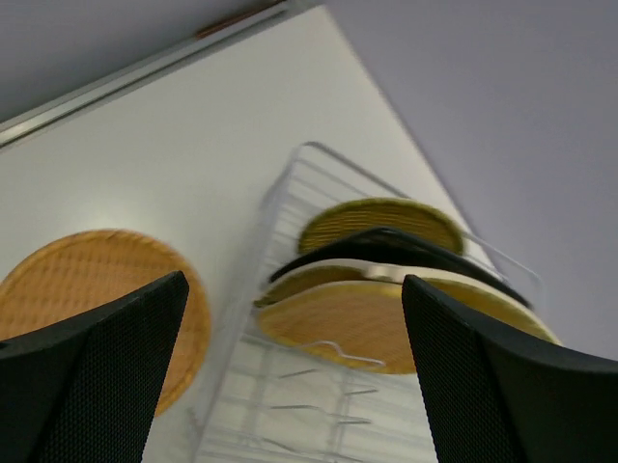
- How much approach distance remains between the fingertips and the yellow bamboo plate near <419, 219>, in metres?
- 0.157 m
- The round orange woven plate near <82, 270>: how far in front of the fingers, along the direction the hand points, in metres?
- 0.104 m
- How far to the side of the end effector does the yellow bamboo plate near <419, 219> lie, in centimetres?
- 10.9 cm right
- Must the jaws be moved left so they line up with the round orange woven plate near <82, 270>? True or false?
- true
